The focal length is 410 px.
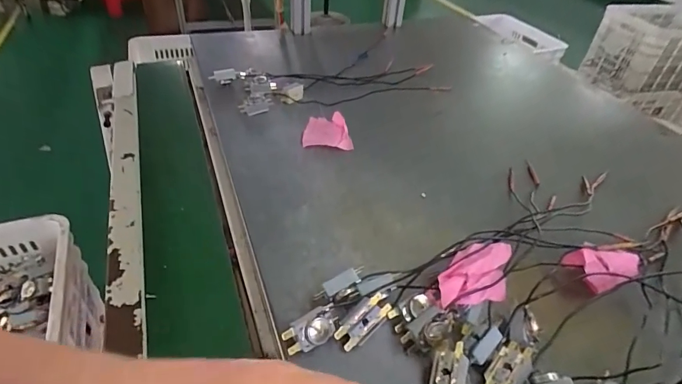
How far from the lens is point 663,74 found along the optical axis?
2004 mm

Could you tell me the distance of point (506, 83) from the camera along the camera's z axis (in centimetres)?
172.7

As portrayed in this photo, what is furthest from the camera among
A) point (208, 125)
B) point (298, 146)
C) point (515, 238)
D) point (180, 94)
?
point (180, 94)

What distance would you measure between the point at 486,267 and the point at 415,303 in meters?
0.084

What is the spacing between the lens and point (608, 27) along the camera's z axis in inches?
84.99

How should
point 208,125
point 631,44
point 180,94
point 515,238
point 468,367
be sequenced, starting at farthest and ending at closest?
point 631,44
point 180,94
point 208,125
point 515,238
point 468,367

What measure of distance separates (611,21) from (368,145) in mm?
2179

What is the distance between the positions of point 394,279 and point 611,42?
7.462 ft

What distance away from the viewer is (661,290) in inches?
18.44

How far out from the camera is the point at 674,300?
1.513 feet

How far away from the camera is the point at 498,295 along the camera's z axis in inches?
16.26

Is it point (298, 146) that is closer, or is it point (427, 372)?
point (427, 372)

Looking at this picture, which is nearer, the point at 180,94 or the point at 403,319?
the point at 403,319

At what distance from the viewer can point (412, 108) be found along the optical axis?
751mm

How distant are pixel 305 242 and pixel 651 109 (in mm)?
2347

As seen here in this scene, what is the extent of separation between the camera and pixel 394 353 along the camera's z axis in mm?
397

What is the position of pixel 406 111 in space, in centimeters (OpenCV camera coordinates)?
(12.1, -14.8, 75.0)

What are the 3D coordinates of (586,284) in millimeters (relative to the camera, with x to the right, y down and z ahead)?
(264, 100, 447)

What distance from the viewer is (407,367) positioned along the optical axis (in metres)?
0.387

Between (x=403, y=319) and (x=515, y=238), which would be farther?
(x=515, y=238)

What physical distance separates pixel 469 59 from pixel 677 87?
1.536 m

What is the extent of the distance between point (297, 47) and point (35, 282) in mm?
763

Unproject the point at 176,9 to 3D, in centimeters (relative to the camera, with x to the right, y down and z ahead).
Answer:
(-68.5, -76.1, 166.6)
